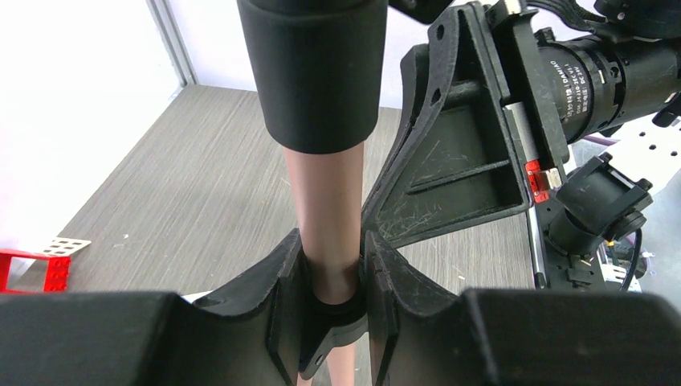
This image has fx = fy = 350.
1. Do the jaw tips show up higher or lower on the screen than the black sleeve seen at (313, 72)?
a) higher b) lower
b
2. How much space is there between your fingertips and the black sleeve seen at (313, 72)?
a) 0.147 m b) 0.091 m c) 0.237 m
b
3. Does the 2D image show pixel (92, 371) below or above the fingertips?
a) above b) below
b
